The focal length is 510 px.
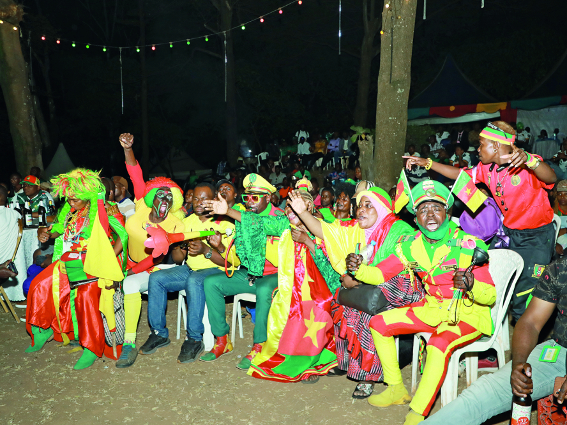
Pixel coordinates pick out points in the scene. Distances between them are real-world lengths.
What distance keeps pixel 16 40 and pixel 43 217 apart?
5.38 m

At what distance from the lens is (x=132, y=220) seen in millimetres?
5047

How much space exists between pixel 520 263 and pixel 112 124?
72.4ft

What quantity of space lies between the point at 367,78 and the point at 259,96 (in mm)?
5113

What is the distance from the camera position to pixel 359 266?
3477 millimetres

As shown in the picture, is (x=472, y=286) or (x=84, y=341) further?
(x=84, y=341)

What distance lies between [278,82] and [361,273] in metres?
20.9

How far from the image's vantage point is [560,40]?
17264mm

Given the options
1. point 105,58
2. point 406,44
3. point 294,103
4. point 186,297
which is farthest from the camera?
point 105,58

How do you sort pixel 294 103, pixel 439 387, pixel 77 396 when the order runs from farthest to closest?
pixel 294 103 → pixel 77 396 → pixel 439 387

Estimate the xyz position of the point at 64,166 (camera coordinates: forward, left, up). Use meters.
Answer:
(13.67, 5.91, 1.23)

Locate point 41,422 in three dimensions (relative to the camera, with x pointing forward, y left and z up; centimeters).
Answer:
(355, 169, -147)

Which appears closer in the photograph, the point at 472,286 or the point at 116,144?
the point at 472,286

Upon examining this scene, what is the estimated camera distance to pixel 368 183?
4.89 meters

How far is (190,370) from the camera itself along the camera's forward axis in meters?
4.32

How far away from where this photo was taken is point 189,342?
4.59m

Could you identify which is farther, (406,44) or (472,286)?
(406,44)

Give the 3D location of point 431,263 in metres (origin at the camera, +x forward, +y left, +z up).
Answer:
(3.49, -1.00, -0.34)

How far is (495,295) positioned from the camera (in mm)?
3313

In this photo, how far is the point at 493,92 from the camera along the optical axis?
1797 cm

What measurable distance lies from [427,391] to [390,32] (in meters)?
4.40

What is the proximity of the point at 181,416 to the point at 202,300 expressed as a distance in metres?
1.20

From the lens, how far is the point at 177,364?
4.44 metres
